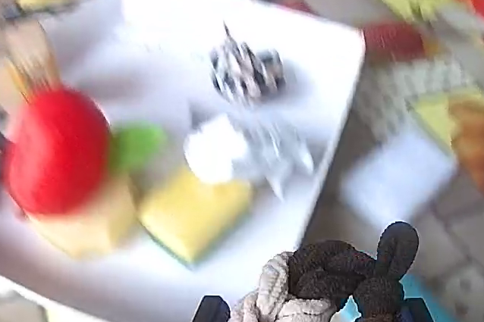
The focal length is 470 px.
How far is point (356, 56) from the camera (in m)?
0.374
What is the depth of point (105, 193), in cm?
24.7
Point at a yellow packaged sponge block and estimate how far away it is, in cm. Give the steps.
Pixel: (187, 215)
Opposite edges: (170, 178), (224, 233)
Apparent size = √((224 - 170)² + (233 - 178)²) = 77 px
True size ≈ 4.4 cm
Depth = focal length × true size / apparent size = 470 × 4.4 / 77 = 26.9 cm
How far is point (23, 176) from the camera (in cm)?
20.4
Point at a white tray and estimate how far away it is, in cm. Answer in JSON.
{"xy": [136, 45], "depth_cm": 39.1}
